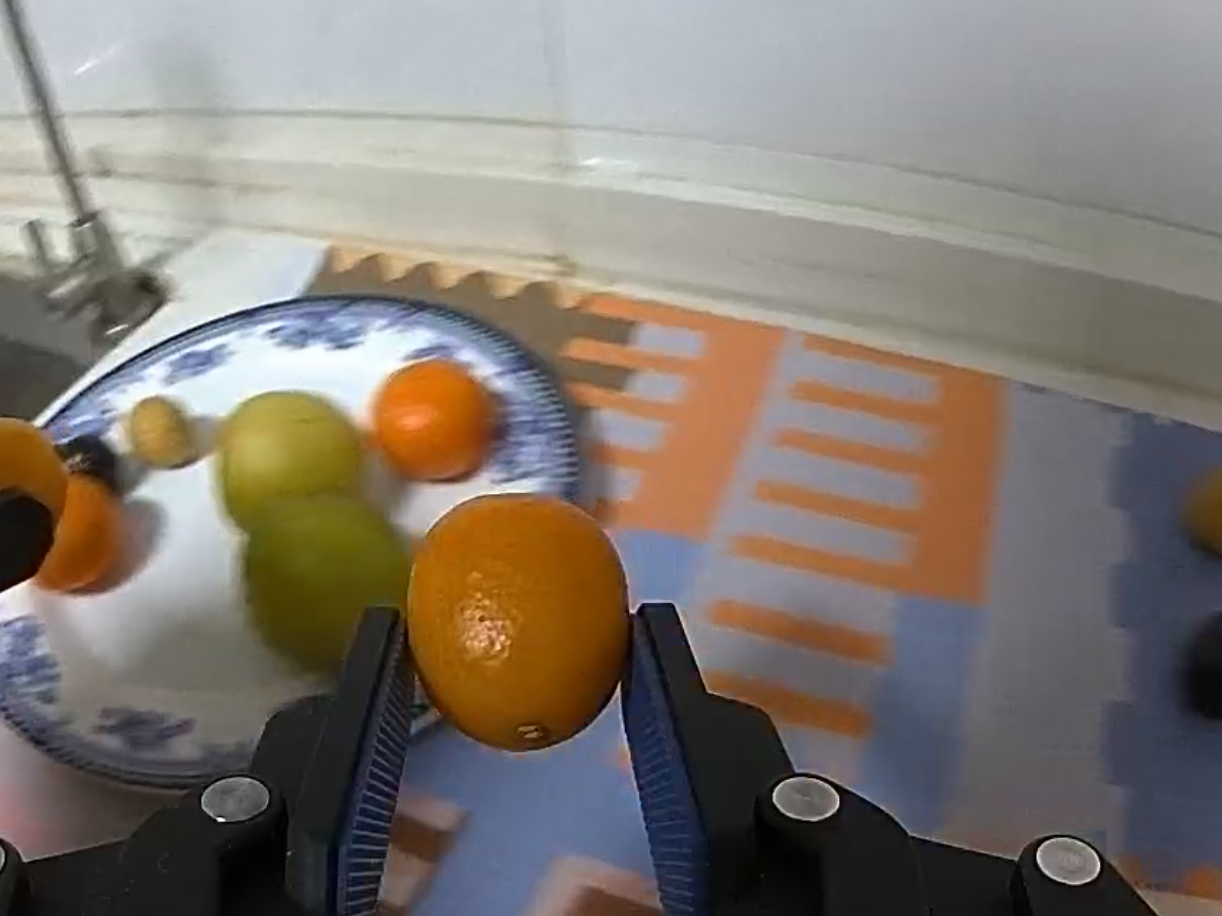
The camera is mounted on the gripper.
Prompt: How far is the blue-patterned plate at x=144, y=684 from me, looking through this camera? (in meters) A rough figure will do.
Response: Approximately 0.23 meters

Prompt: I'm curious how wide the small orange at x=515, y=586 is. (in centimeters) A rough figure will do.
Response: Approximately 3 centimeters

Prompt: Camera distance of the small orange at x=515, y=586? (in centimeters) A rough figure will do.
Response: Approximately 11 centimeters

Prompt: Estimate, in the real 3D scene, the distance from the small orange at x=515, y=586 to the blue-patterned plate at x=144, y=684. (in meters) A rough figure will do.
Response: Approximately 0.18 meters

